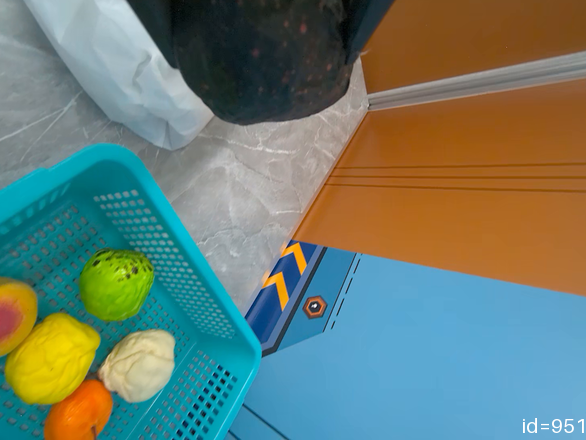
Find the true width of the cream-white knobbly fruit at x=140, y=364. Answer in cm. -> 7 cm
